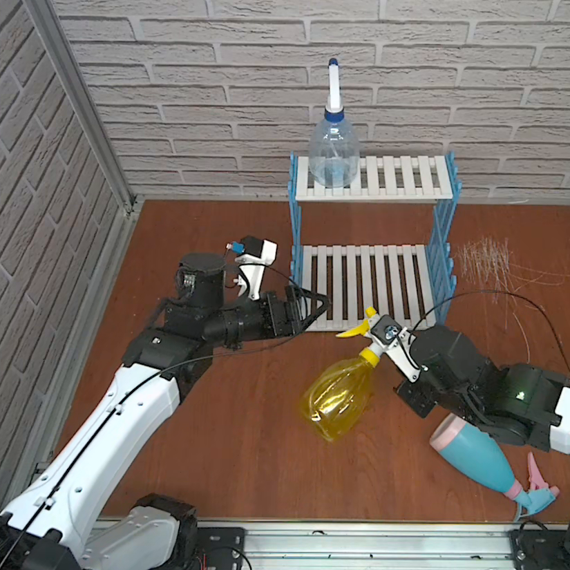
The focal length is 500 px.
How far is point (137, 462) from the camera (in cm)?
50.8
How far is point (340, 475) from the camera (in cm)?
83.2
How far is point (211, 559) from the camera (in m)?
0.746
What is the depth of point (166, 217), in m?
1.208
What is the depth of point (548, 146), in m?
1.149
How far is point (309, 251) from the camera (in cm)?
110.7
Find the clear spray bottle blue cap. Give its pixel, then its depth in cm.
(334, 151), 88.8 cm
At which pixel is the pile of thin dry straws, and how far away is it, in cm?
(490, 258), 112.3 cm
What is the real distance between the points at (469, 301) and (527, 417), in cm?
54.0
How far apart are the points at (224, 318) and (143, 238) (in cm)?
60.9
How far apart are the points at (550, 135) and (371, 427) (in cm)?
74.5
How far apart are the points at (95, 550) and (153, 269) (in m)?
0.663
